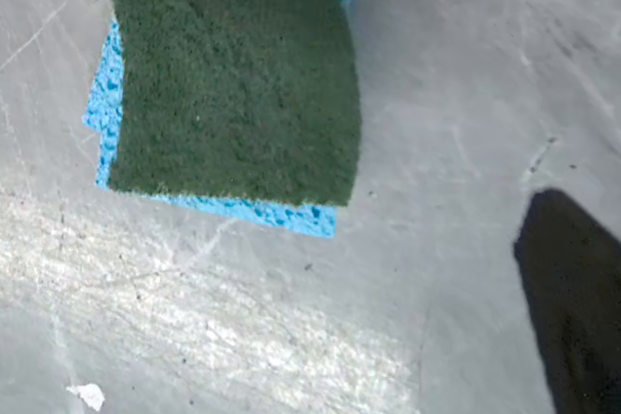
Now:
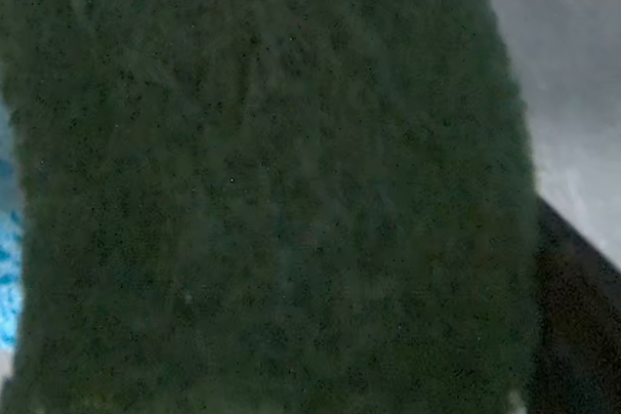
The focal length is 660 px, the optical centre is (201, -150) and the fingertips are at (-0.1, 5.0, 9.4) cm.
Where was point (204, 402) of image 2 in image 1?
[204, 172]
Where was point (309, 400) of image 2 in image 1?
[255, 173]
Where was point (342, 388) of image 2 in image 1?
[271, 166]
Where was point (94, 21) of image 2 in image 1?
out of view
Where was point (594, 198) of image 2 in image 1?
[470, 144]
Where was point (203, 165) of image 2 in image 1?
[204, 50]
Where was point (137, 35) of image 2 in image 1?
out of view
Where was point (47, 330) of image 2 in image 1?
[132, 130]
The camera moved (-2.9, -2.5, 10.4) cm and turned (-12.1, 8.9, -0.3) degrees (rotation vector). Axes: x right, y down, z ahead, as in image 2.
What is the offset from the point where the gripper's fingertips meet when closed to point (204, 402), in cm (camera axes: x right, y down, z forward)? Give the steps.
Match in image 1: (204, 172)
Lens distortion: small
Without the rotation = (204, 172) rotated by (12.1, -8.9, 0.3) degrees = (103, 15)
Shift in y = 15 - 402 = -387 px
Pixels from centre = 15 - (-150) = 165 px
Depth = (focal length · move down - pixels from centre · move ahead) / shift = (660 · (-2.5) - 165 · 10.4) / (-387) = (-1650 - 1716) / (-387) = -3366 / (-387) = 8.7 cm
Right of the camera ≈ 0.0 cm
Down from the camera ≈ 6.8 cm
Offset = (right, down, depth) - fingertips = (0.0, 6.8, 8.7) - (-0.1, 5.0, 9.4) = (0.1, 1.8, -0.7) cm
Between the fingers? maybe
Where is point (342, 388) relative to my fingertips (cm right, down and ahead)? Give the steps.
Match in image 1: (271, 166)
Lens distortion: small
Without the rotation = (271, 166) rotated by (12.1, -8.9, 0.3) degrees = (165, 7)
Shift in y = 7 - 388 = -381 px
Pixels from centre = 7 - (-150) = 157 px
Depth = (focal length · move down - pixels from centre · move ahead) / shift = (660 · (-2.5) - 157 · 10.4) / (-381) = (-1650 - 1632.8) / (-381) = -3282.8 / (-381) = 8.6 cm
Right of the camera ≈ 1.8 cm
Down from the camera ≈ 6.6 cm
Offset = (right, down, depth) - fingertips = (1.8, 6.6, 8.6) - (-0.1, 5.0, 9.4) = (1.9, 1.6, -0.8) cm
Between the fingers? maybe
